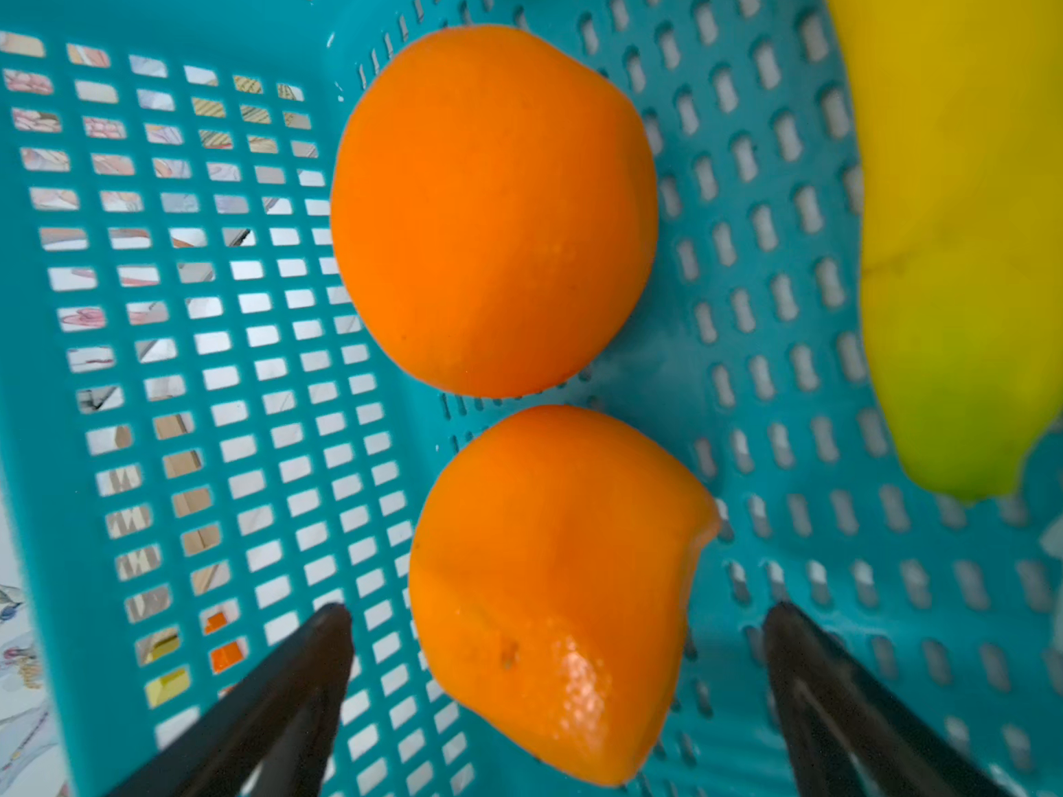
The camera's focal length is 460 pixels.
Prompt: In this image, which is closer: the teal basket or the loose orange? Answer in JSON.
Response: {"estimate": "loose orange"}

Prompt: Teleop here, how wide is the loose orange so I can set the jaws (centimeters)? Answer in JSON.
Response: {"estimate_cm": 6.0}

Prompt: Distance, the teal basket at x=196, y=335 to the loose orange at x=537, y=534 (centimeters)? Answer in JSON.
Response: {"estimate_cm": 12.4}

